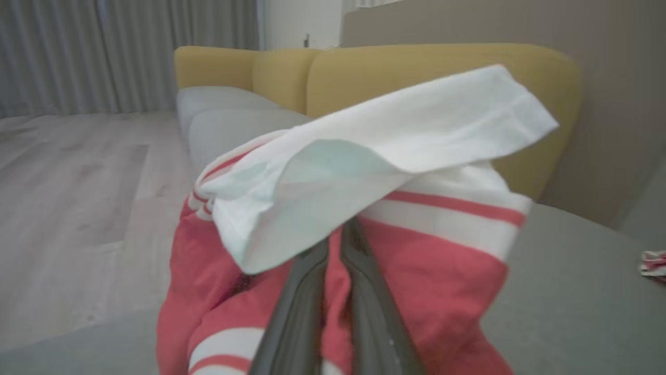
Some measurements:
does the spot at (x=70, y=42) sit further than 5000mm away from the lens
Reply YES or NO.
NO
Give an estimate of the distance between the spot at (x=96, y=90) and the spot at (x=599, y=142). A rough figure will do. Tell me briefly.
The actual distance between the spot at (x=96, y=90) and the spot at (x=599, y=142) is close to 369cm.
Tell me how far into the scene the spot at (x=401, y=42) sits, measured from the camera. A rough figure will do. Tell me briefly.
Seen from the camera, the spot at (x=401, y=42) lies at a depth of 113cm.
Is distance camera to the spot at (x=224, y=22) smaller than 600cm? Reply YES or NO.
YES
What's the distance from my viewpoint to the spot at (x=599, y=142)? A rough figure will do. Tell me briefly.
Relative to the camera, the spot at (x=599, y=142) sits at a depth of 60cm.
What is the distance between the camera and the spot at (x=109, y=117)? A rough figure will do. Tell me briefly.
The spot at (x=109, y=117) lies at roughly 237cm from the camera.
